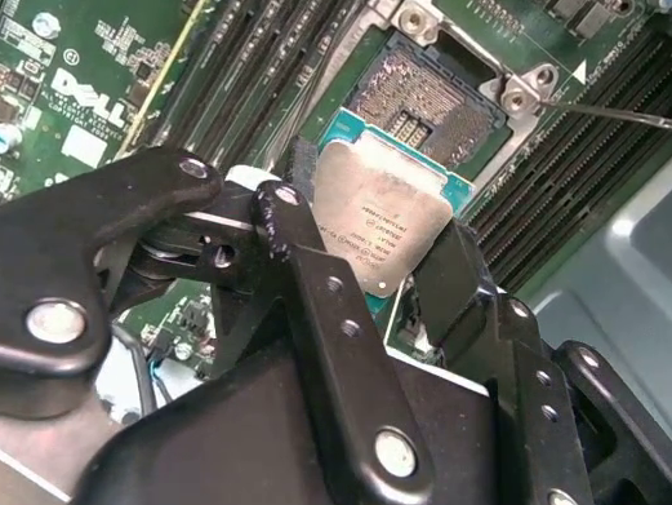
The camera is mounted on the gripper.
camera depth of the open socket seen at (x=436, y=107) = 18.1 centimetres
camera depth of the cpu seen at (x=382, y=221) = 14.5 centimetres
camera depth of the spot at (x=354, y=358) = 7.3 centimetres
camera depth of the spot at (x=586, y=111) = 17.7 centimetres
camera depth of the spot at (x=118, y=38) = 17.0 centimetres
